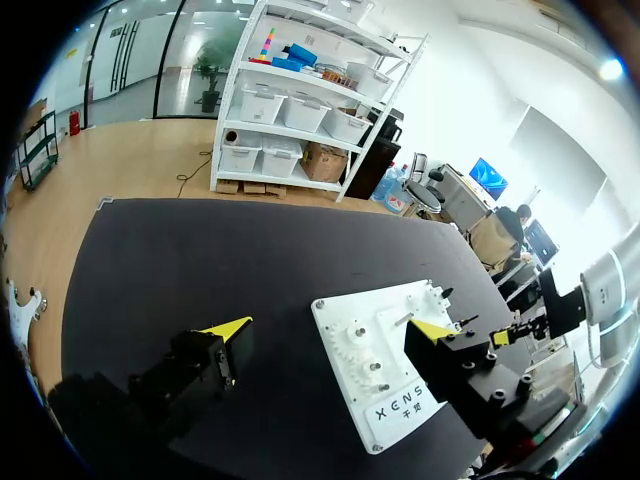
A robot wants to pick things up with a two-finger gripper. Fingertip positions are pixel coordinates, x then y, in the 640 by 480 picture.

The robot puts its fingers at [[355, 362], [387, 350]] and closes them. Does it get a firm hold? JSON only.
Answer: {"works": false, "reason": "misses"}

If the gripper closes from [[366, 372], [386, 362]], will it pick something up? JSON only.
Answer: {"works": true}

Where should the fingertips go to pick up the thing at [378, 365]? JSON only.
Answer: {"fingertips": [[368, 353], [383, 378]]}

